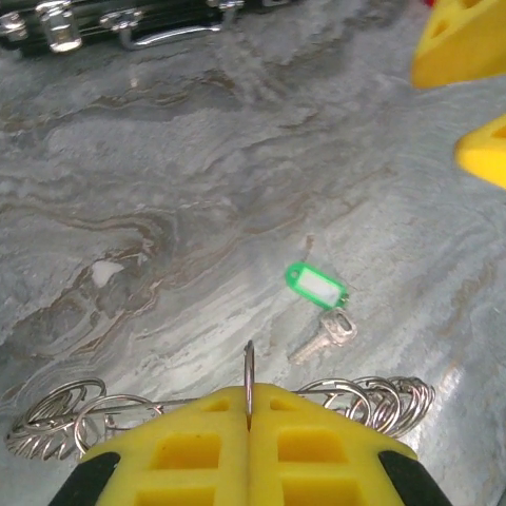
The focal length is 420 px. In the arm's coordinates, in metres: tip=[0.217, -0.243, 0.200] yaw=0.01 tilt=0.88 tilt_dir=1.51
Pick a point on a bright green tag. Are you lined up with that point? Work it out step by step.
Bright green tag: at (311, 284)
Where the gripper would land, going straight down: (220, 431)
Gap right in the picture ≈ 0.064 m
Gap up in the picture ≈ 0.098 m
Picture right, in the arm's axes = (cos(yaw), sin(yaw)) = (cos(0.01), sin(0.01)) = (1.000, 0.010)
Picture up, in the arm's axes = (-sin(yaw), cos(yaw)) = (-0.010, 1.000)
Move = gap right × picture right + gap up × picture up = 0.064 × (1.000, 0.010) + 0.098 × (-0.010, 1.000) = (0.063, 0.099) m
New position = tip + move = (0.217, -0.243) + (0.063, 0.099) = (0.280, -0.144) m
Length of the move = √(0.063² + 0.099²) = 0.117 m
Lined up (within 0.02 m)? 0.117 ≥ 0.02, so no
